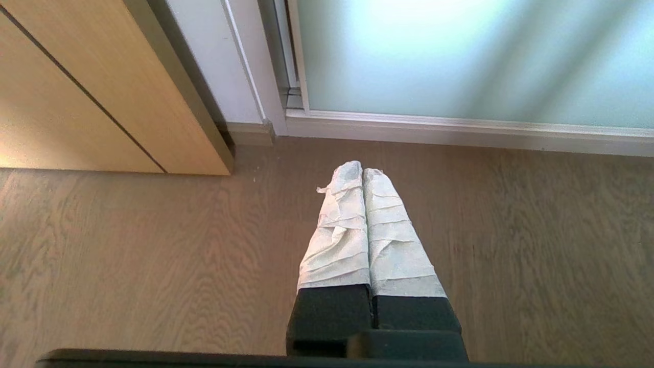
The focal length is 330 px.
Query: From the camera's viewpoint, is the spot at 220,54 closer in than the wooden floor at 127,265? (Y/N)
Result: Y
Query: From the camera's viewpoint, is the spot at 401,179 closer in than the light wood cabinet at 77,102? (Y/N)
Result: N
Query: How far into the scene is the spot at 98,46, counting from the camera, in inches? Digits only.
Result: 17.3
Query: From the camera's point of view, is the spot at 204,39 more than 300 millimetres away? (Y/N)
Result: Y
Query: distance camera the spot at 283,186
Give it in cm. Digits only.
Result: 80.6
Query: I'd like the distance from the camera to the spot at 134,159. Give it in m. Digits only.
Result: 0.739
